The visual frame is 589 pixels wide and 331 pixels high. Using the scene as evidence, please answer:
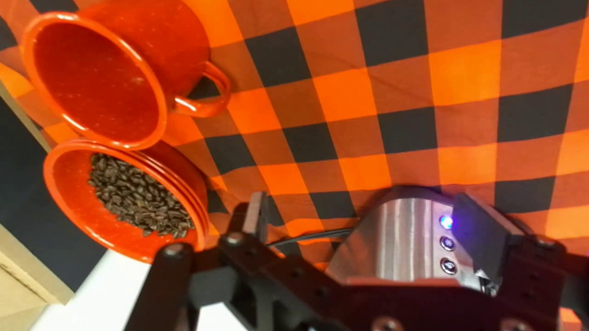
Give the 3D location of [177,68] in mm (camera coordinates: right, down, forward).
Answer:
(-75, -63, 217)

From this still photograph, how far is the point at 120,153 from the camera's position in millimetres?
264

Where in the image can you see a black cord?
[313, 236]

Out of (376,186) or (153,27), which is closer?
(153,27)

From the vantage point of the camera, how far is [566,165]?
0.802ft

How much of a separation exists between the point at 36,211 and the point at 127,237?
19.02 inches

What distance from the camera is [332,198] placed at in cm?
32.6

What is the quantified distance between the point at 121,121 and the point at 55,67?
0.05 metres

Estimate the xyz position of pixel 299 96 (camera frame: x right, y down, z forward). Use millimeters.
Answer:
(3, -54, 262)

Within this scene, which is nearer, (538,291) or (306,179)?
(538,291)

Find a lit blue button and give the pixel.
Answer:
(446, 222)

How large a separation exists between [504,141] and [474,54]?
0.07 m

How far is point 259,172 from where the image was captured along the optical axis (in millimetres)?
326

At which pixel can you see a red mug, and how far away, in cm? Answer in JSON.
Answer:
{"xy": [119, 73], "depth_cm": 26.8}

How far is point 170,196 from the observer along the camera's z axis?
323 millimetres

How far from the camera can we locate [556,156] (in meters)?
0.24

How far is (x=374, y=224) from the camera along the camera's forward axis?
286 mm

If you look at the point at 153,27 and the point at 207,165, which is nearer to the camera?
the point at 153,27

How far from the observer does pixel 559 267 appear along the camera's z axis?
0.11 m

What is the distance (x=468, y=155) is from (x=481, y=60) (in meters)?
0.08
